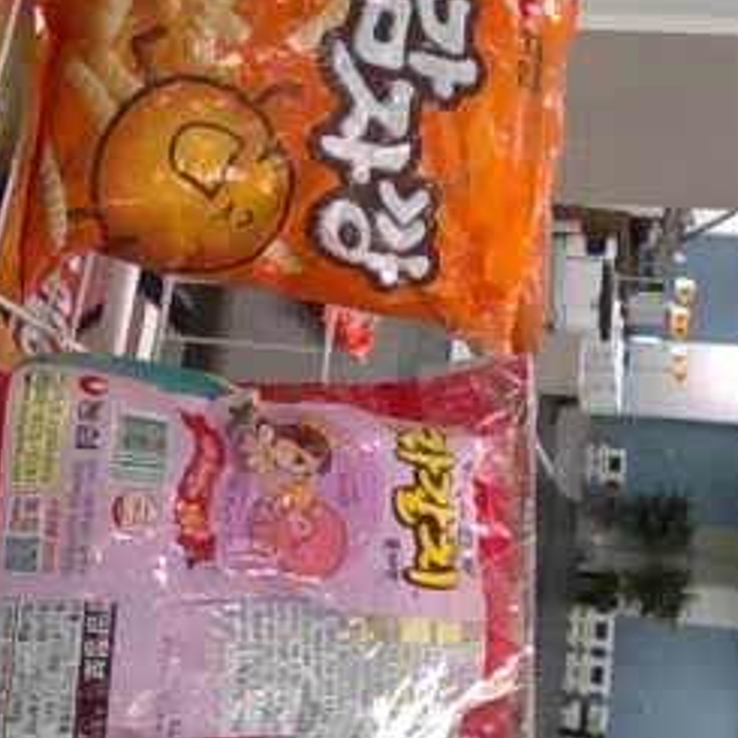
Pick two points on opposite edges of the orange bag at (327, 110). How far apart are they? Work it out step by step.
Actual size ≈ 20.5 cm
Edge pixels: (36, 74), (559, 139)
Size in pixels = sqrt((559 - 36)^2 + (139 - 74)^2) = 527 px
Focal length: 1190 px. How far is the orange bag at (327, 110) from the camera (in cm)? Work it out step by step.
Depth = focal length * actual size / size in pixels = 1190 * 20.5 / 527 = 46.3 cm
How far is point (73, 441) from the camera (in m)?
0.39
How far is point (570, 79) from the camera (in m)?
2.00
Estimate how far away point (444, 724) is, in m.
0.41
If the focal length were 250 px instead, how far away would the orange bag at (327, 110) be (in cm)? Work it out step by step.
Depth = focal length * actual size / size in pixels = 250 * 20.5 / 527 = 9.7 cm
